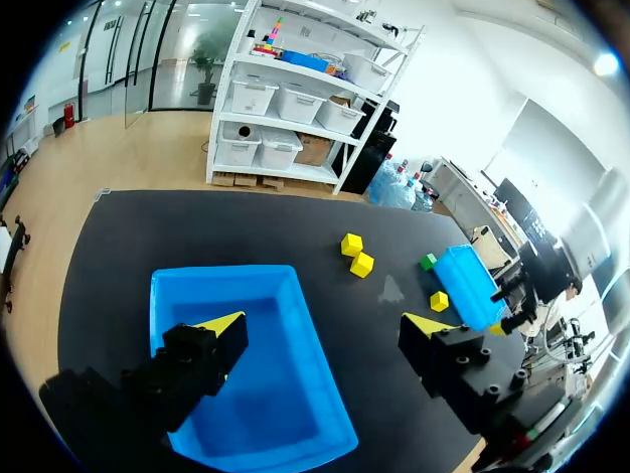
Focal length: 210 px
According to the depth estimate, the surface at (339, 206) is 508 mm from the camera.
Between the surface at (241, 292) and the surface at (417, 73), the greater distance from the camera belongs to the surface at (417, 73).
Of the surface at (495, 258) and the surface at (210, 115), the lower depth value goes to the surface at (495, 258).
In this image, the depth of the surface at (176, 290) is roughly 207 mm.
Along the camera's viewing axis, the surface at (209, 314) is 237 mm out.
